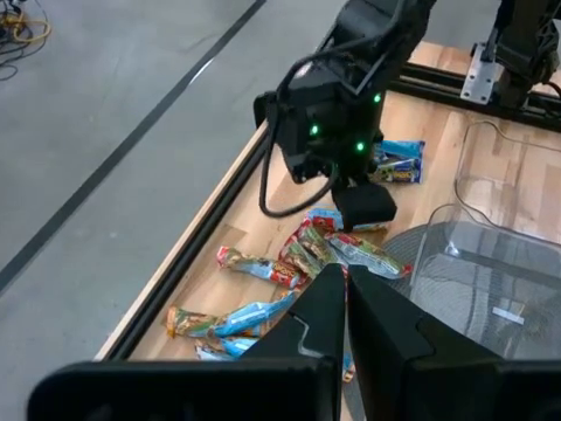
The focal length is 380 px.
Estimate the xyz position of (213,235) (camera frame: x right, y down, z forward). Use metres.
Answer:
(-0.101, 0.038, 0.587)

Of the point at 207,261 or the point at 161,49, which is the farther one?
the point at 161,49

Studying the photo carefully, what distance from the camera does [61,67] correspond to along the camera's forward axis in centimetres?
238.0

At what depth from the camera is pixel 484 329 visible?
45.3 centimetres

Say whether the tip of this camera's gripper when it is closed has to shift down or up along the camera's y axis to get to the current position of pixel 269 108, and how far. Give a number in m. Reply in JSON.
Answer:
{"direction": "up", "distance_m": 0.125}

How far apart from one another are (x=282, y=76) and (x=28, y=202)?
1.39 meters

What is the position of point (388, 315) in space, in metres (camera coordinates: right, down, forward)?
(0.021, 0.020, 0.072)

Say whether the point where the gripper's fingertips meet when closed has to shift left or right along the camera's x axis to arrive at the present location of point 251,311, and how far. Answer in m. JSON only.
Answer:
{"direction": "left", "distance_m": 0.053}

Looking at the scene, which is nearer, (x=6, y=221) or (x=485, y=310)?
(x=485, y=310)

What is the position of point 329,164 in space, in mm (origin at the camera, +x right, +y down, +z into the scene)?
(56, -52, 427)

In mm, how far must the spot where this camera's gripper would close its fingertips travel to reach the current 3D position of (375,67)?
282

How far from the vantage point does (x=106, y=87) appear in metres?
2.22

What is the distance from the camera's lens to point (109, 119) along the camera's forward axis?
2063 mm

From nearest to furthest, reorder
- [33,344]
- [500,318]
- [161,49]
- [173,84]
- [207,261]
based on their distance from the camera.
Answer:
[500,318] → [207,261] → [33,344] → [173,84] → [161,49]

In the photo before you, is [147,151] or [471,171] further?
[147,151]

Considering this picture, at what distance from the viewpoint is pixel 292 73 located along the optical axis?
0.35 meters

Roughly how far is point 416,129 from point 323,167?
321 millimetres

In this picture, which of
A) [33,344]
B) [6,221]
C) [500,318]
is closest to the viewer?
[500,318]

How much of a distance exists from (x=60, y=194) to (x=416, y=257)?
69.66 inches

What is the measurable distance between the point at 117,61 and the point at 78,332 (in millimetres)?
1651

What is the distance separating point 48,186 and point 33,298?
57.5 centimetres

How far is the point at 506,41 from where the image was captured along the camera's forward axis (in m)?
0.56

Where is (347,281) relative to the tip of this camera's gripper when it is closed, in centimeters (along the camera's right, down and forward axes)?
(-0.2, -0.2, -1.5)

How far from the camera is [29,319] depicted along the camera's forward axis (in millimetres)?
1472

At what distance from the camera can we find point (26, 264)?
63.67 inches

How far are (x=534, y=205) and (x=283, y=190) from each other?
39.3 centimetres

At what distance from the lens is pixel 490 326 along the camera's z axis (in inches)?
17.90
